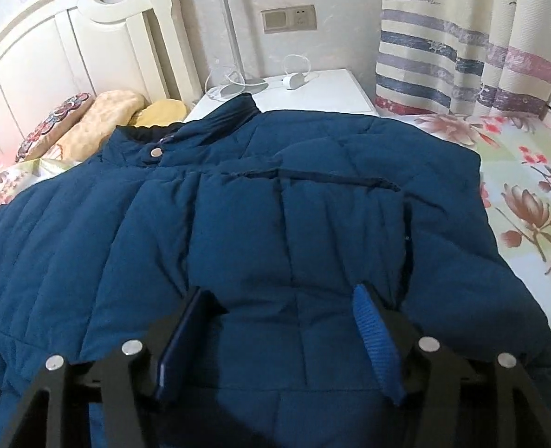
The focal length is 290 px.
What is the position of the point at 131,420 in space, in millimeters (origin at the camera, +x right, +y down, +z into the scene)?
(-33, 45, 48)

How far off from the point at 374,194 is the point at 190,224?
0.097m

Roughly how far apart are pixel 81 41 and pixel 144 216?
3.757 feet

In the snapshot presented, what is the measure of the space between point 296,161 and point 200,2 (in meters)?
0.934

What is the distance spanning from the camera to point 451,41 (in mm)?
444

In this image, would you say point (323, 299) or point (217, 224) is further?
point (217, 224)

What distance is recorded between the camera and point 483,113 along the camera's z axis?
0.298 meters

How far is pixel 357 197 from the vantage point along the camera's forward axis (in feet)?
0.462

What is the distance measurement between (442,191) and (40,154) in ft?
3.353

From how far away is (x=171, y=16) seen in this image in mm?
709

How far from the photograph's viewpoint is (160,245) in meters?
0.137

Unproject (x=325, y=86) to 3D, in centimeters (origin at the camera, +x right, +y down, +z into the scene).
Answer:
(14.7, -40.9, 77.2)

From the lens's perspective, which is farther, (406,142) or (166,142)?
(166,142)

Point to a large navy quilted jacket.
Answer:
(263,239)

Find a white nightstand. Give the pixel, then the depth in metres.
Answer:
[309,95], 0.737 metres

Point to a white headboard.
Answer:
(64, 39)

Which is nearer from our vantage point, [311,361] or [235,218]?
[311,361]

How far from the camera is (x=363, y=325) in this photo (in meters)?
0.100

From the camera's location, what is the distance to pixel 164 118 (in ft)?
2.689

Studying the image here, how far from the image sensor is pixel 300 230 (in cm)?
13.2
